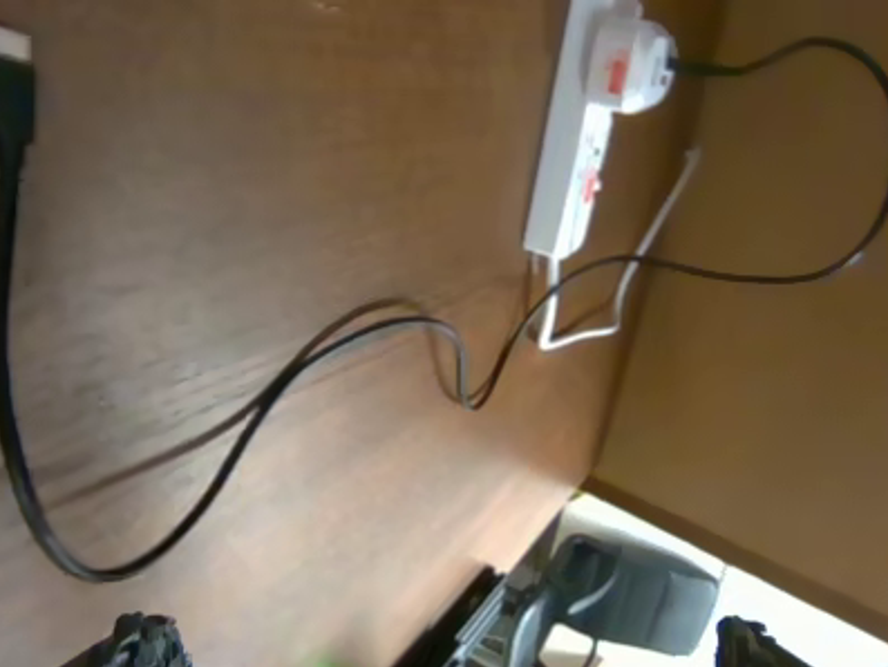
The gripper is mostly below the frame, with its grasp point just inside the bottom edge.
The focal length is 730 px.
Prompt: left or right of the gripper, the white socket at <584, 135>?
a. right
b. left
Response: a

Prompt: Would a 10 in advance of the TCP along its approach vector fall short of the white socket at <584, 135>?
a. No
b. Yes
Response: b

